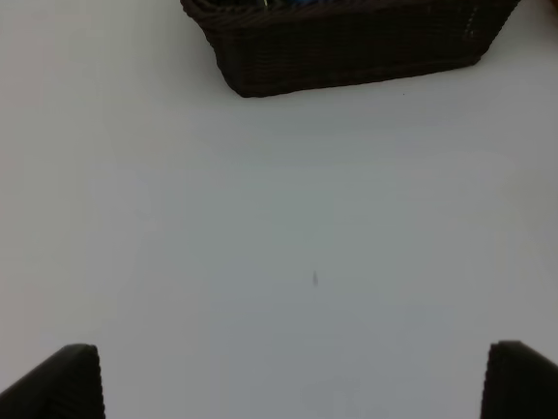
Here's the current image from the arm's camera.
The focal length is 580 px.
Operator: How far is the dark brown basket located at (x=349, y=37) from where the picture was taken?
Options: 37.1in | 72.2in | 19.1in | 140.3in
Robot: 19.1in
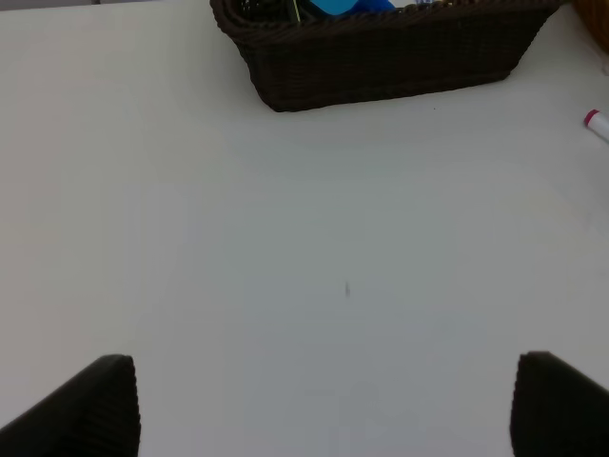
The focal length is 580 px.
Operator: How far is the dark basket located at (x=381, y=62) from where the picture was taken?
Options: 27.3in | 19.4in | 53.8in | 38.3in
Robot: 19.4in
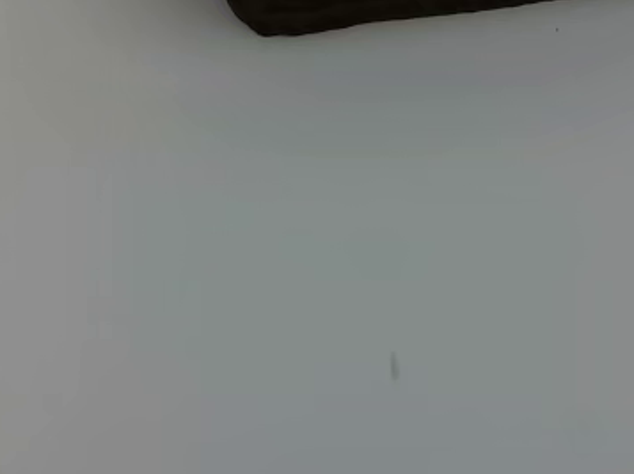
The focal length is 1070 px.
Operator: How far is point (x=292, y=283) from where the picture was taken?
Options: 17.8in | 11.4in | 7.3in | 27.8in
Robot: 17.8in
